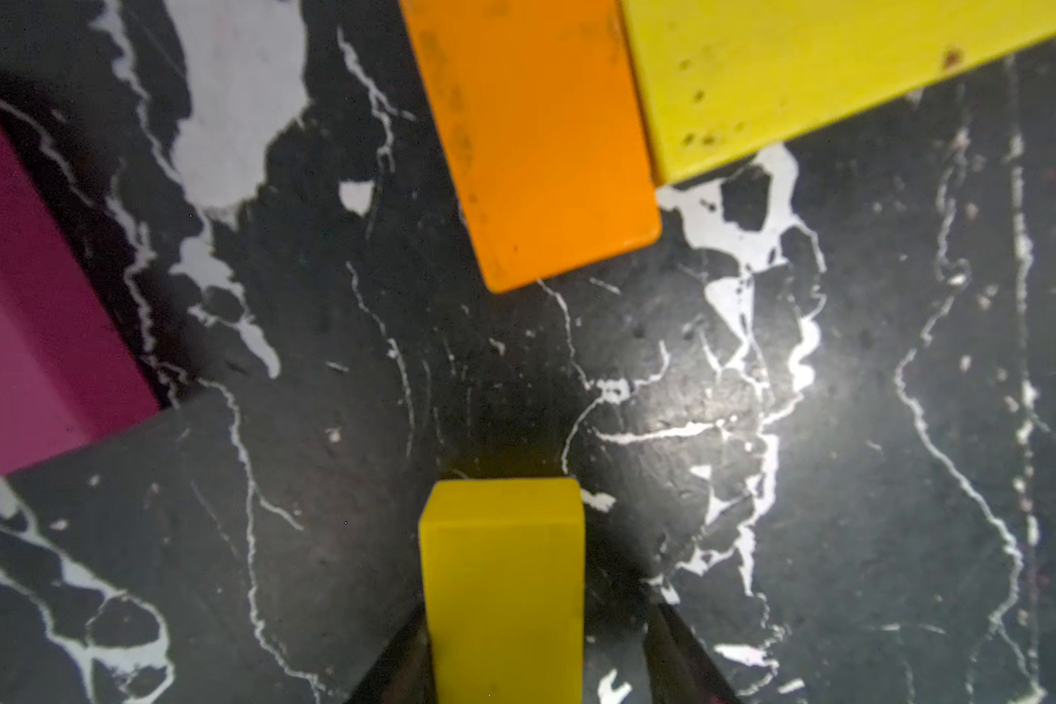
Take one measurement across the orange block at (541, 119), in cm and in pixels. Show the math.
True span ≈ 2.8 cm
Opposite edges: (444, 148), (635, 92)
Span in the image = sqrt((635 - 444)^2 + (148 - 92)^2) = 199 px
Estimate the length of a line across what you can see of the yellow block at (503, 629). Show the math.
True span ≈ 2.8 cm
Opposite edges: (429, 629), (582, 629)
Span in the image = 582 - 429 = 153 px
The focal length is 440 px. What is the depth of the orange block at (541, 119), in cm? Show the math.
Distance from the camera = focal length * true span / span in the image = 440 * 2.8 / 199 = 6.2 cm
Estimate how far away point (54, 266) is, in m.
0.073
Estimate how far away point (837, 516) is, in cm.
9.5
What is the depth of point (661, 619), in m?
0.086
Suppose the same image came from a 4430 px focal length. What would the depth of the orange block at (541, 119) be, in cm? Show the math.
Distance from the camera = focal length * true span / span in the image = 4430 * 2.8 / 199 = 62.3 cm
